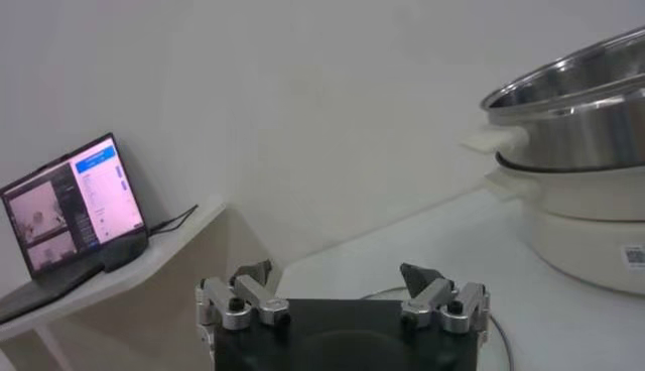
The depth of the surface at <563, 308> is 14.3 inches.
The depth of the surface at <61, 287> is 21.5 inches.
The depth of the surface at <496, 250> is 20.0 inches.
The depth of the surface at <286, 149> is 29.0 inches.
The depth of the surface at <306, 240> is 31.3 inches.
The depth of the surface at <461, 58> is 25.9 inches.
